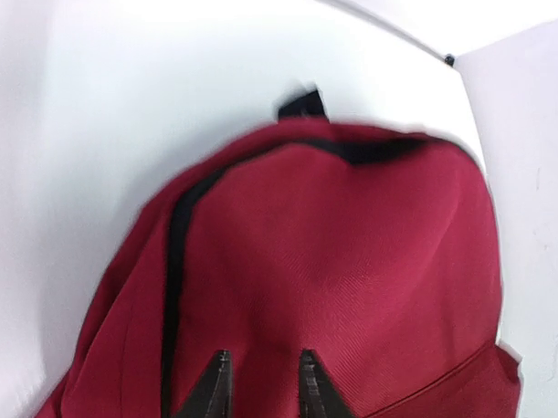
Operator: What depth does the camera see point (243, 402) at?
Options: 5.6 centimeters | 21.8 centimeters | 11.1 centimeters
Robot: 11.1 centimeters
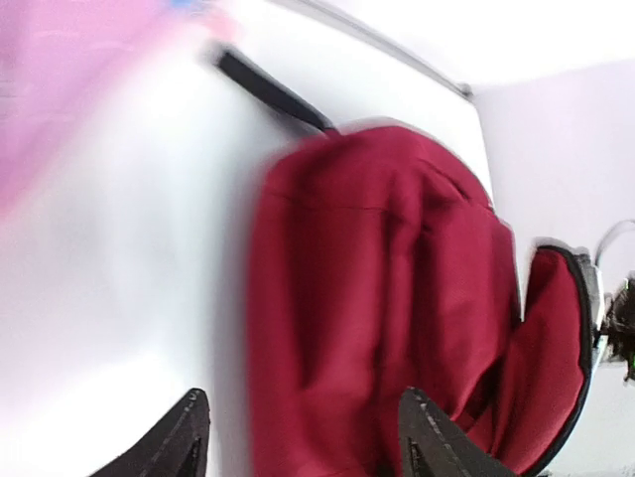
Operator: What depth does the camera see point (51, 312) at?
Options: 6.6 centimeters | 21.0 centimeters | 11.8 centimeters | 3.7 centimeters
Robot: 11.8 centimeters
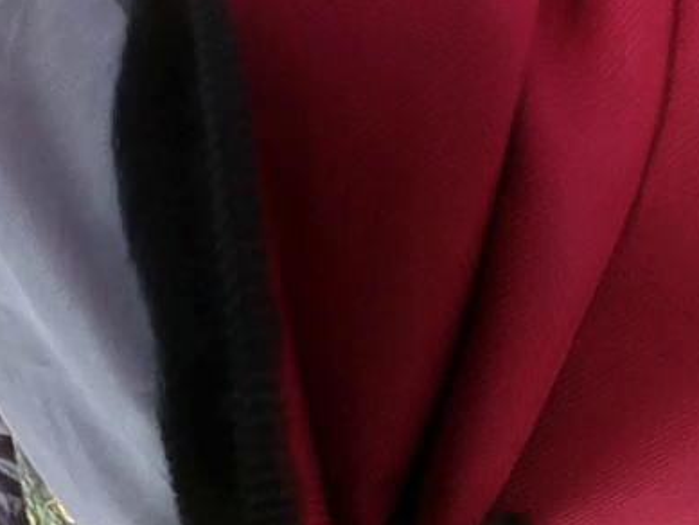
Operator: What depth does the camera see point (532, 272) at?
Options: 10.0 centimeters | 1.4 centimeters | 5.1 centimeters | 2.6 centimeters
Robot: 10.0 centimeters
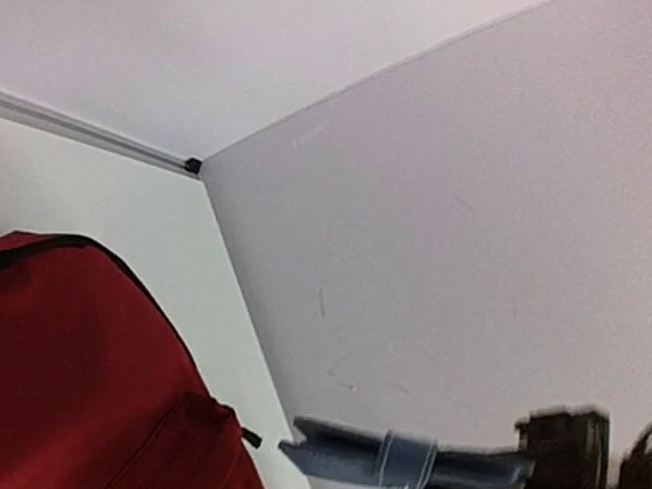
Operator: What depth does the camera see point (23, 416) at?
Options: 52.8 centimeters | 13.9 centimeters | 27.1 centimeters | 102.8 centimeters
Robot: 27.1 centimeters
